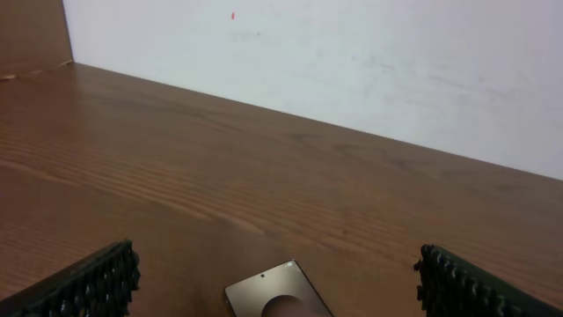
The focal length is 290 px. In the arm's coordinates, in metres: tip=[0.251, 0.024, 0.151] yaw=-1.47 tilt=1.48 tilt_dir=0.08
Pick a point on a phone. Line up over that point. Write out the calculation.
Phone: pixel (276, 293)
Going straight down, the gripper lands: below the picture
Error right in the picture: about 0.026 m
Error up in the picture: about 0.090 m
Picture right, in the arm's axes = (cos(yaw), sin(yaw)) = (cos(-1.47), sin(-1.47)) = (0.101, -0.995)
Picture up, in the arm's axes = (-sin(yaw), cos(yaw)) = (0.995, 0.101)
Move = error right * picture right + error up * picture up = 0.026 * (0.101, -0.995) + 0.090 * (0.995, 0.101) = (0.092, -0.017) m
New position = tip + move = (0.251, 0.024) + (0.092, -0.017) = (0.343, 0.007) m
Distance to move = sqrt(0.092^2 + (-0.017)^2) = 0.094 m
Lined up to begin with (within 0.02 m)? 0.094 >= 0.02, so no
